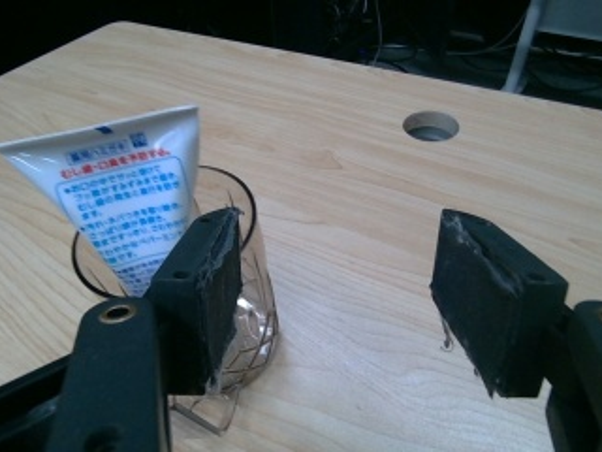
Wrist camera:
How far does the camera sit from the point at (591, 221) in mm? 279 mm
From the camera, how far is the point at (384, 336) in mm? 236 mm
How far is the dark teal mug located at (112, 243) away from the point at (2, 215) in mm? Not in this picture
